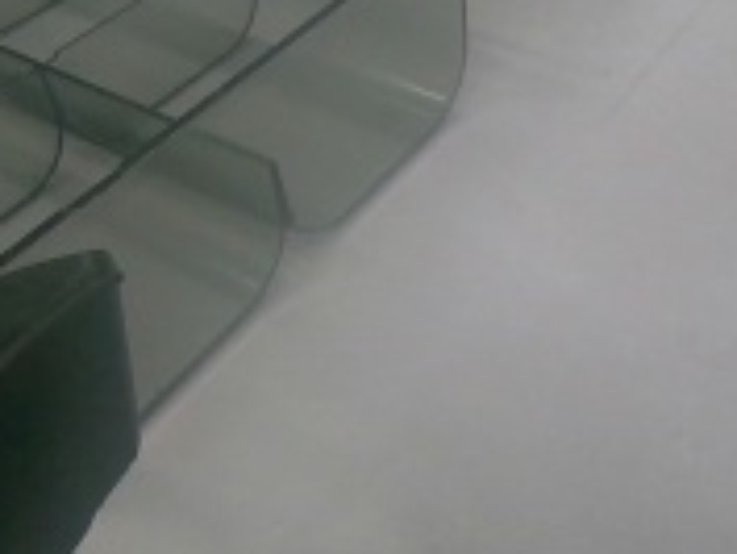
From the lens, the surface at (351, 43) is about 6.2 inches away.
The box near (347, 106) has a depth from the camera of 6.5 inches.
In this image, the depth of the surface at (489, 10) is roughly 8.9 inches.
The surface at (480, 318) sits 6.3 inches from the camera.
